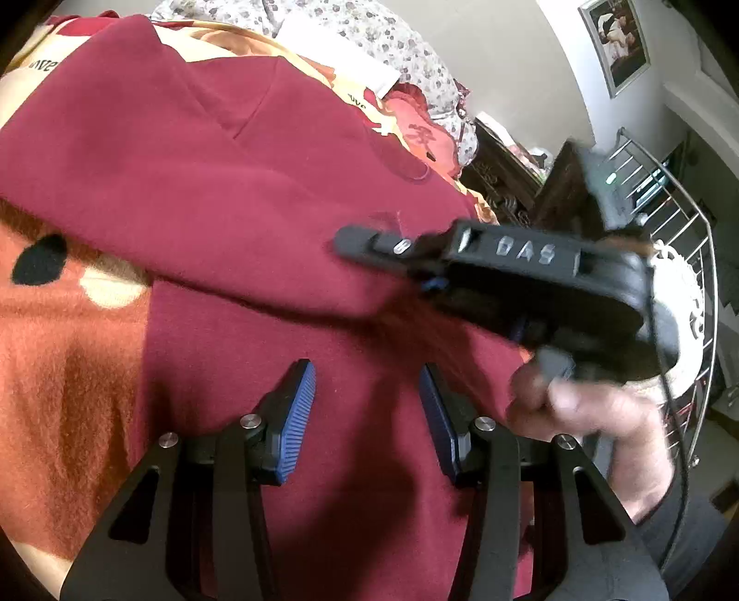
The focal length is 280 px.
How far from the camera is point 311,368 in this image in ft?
0.38

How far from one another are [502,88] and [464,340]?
5.525 ft

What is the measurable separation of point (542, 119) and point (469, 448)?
2109 mm

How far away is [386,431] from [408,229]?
0.17 metres

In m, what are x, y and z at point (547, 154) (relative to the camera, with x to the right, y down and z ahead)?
(1.214, -0.997, 1.432)

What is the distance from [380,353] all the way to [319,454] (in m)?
0.06

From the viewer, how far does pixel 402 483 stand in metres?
0.11

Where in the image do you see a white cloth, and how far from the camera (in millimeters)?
[333,60], 589 millimeters

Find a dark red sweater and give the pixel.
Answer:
[240, 184]

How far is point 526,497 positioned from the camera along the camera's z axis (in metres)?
0.09

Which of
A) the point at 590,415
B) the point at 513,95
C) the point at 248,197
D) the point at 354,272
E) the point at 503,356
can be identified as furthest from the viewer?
the point at 513,95

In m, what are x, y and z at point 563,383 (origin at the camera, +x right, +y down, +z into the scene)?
(0.086, 0.035, 0.099)

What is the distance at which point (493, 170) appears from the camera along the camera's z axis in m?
1.22

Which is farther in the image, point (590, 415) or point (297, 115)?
point (297, 115)

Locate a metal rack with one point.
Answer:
(669, 241)

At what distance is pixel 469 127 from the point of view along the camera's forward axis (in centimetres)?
103.1

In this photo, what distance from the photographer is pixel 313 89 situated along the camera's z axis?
21.3cm

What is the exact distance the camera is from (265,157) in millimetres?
165

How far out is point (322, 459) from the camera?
0.333 ft

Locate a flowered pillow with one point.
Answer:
(369, 41)

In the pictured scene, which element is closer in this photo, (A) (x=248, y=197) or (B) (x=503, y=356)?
(A) (x=248, y=197)

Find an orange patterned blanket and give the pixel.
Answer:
(60, 351)
